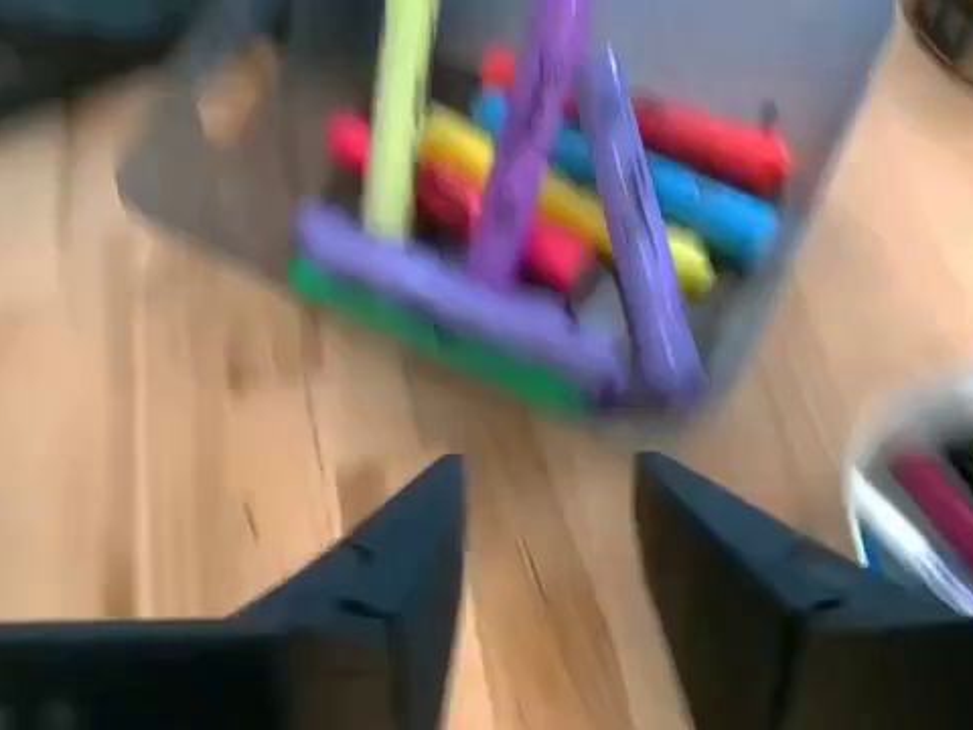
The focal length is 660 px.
Operator: From the jaws, how far left or right is the yellow marker at 453,140 in mm? Reply in plain English.
Robot: The side offset from the fingertips to the yellow marker at 453,140 works out to 25 mm to the left.
Operator: Which way should I jog the tool to line it up with the thin purple plastic marker at 674,378, left or right? Reply in plain English.
Robot: Measured against the claw, the thin purple plastic marker at 674,378 lies right.
Operator: How far does the TCP still need to travel forward to reach the level of the yellow marker at 453,140 in mm? Reply in plain English.
Robot: Along the gripper's pointing direction, the yellow marker at 453,140 lies ahead of the fingertips by 147 mm.
